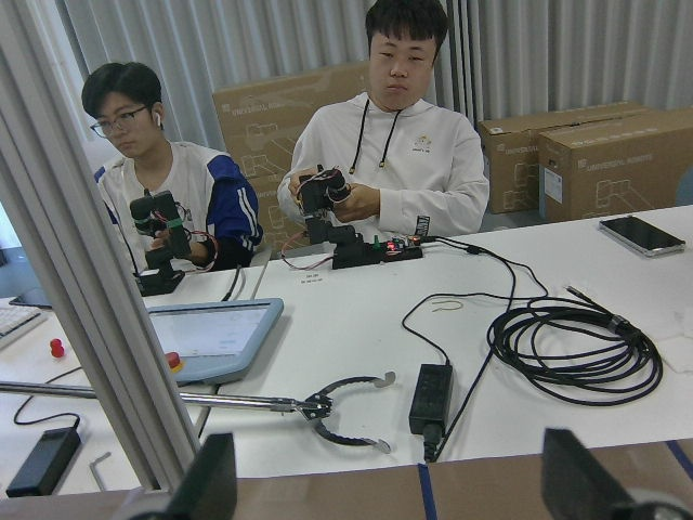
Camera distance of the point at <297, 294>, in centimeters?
About 101.9 cm from the camera.
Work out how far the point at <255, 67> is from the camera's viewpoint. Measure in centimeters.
That's 307.2 cm.
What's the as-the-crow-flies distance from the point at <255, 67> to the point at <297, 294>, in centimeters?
Looks like 244.4 cm.
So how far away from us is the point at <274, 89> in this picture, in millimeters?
It's about 2681 mm away.
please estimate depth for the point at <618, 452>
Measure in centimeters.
Close to 47.9 cm.
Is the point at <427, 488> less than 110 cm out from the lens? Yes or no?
yes
